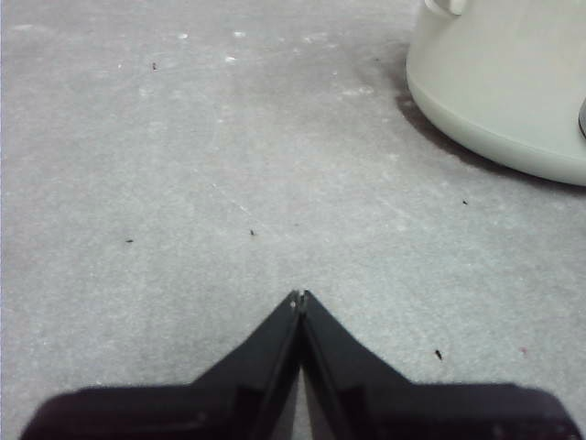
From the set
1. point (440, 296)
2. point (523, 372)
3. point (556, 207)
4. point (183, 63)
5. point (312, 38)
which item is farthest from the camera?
point (312, 38)

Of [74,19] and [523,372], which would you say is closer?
[523,372]

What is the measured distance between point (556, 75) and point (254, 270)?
0.672 feet

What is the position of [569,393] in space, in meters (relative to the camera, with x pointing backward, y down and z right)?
(-0.190, 0.079, 0.123)

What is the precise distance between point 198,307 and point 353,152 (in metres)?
0.173

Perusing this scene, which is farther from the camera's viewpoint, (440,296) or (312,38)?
(312,38)

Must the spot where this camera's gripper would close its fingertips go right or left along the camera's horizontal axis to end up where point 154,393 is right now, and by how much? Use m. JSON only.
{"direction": "left", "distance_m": 0.019}

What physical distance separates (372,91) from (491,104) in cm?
14.7

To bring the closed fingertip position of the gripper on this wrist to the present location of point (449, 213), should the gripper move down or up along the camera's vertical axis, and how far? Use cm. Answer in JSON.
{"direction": "up", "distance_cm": 3.2}

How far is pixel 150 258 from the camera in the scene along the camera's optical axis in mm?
238

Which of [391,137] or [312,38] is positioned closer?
[391,137]

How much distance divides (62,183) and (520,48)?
0.301m

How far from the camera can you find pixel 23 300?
216 mm

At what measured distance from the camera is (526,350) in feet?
0.673

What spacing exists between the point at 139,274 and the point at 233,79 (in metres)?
0.243

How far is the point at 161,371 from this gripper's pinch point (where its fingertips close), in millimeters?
96

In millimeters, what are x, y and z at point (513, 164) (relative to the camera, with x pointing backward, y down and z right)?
(-287, -38, 146)

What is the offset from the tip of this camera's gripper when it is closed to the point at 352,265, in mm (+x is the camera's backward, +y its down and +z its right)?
(-108, -1, 30)

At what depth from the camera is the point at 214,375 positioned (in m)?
0.082

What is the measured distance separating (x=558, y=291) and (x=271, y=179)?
188 mm

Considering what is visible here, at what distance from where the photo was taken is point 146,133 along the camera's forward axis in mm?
330

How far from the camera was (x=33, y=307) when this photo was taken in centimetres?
21.3

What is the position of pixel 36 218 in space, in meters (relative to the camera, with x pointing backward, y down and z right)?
(-0.258, -0.001, -0.163)

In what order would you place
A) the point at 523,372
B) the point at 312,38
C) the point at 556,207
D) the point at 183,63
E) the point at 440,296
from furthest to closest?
the point at 312,38 > the point at 183,63 > the point at 556,207 > the point at 440,296 > the point at 523,372

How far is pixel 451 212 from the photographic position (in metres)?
0.276

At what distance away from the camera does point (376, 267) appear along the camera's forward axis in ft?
0.788

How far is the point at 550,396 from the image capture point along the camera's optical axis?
0.056 meters
